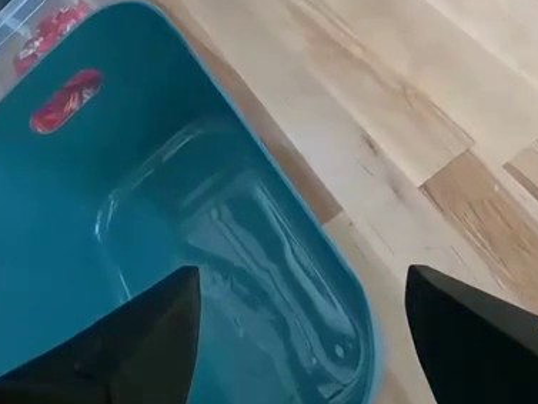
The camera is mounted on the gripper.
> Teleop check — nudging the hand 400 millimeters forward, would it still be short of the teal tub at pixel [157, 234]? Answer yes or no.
no
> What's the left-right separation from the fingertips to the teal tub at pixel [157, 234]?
95 millimeters left
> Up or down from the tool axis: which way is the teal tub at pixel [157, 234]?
down
